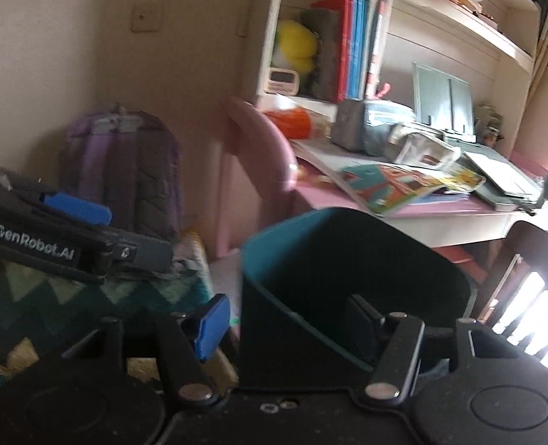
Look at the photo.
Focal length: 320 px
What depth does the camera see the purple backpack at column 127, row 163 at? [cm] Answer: 73.5 cm
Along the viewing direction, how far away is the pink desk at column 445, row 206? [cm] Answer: 53.0 cm
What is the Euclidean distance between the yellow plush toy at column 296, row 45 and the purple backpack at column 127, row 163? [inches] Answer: 20.2 in
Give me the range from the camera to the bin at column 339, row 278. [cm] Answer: 45.3 cm
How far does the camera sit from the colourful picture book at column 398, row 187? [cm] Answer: 48.0 cm
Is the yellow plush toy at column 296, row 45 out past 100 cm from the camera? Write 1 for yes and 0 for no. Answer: 0
